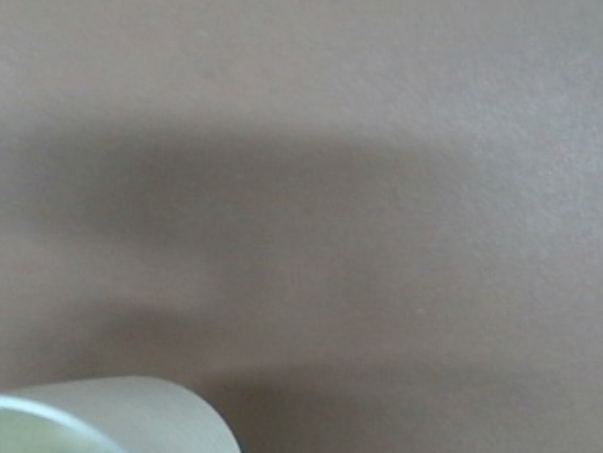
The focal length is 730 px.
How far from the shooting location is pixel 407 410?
0.210 m

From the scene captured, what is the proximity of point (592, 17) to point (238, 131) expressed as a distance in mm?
100

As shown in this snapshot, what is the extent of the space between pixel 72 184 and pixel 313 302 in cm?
8.1

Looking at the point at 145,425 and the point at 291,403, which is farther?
the point at 291,403

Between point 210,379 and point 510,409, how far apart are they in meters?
0.088

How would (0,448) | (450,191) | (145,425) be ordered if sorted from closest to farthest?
(145,425), (0,448), (450,191)

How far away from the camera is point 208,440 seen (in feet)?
0.541

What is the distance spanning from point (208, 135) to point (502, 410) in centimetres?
11.6

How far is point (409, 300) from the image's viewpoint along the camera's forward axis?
8.19 inches

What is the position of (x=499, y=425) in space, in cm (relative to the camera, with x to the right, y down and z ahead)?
(5.7, 5.7, 20.8)

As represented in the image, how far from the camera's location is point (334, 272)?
210mm

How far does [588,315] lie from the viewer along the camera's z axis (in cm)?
20.2

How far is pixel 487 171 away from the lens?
0.203 meters

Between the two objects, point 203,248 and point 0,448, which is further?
point 203,248

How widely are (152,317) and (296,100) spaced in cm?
7.8

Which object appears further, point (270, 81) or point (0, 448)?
point (270, 81)

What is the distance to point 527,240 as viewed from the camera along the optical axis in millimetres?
203

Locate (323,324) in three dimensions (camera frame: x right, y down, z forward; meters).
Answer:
(0.006, 0.029, 0.211)

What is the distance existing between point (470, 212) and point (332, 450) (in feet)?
0.265

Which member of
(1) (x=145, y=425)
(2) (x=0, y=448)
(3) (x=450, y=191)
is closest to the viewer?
(1) (x=145, y=425)

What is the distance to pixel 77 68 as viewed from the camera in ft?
0.703

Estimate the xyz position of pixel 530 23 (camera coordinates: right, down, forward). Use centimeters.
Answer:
(6.1, -5.4, 19.8)

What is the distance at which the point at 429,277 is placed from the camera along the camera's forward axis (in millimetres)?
207
